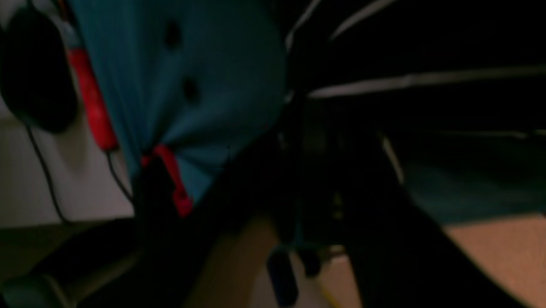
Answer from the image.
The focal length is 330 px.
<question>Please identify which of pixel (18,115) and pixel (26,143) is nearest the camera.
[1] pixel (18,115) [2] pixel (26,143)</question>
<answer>1</answer>
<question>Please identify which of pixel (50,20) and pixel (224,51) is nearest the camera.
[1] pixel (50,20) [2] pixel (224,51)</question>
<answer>2</answer>
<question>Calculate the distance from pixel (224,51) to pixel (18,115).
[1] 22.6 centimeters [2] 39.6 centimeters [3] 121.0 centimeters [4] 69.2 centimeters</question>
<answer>1</answer>
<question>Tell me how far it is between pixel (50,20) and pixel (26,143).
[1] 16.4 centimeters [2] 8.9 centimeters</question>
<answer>1</answer>
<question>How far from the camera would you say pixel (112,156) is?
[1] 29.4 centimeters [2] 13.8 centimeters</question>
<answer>1</answer>
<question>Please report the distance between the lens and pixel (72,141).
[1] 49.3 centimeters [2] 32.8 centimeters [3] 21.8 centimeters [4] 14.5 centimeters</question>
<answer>2</answer>
